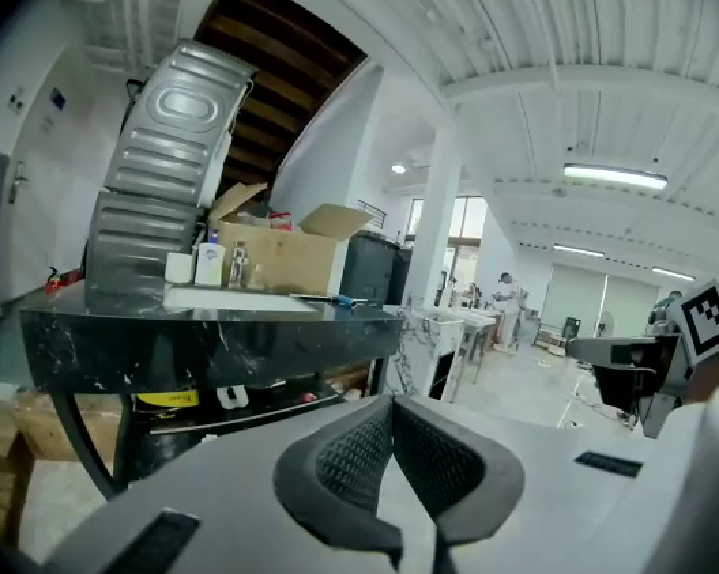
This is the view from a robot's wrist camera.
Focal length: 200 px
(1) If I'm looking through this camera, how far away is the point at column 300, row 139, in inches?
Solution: That's 87 in.
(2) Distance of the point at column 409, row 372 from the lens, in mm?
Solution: Depth: 1250 mm.
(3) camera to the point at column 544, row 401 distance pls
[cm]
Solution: I'd say 166 cm.
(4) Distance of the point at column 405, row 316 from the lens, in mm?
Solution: Roughly 1313 mm from the viewpoint.
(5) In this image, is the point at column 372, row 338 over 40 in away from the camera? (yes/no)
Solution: no
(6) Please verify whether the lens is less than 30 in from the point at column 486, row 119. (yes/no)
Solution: no
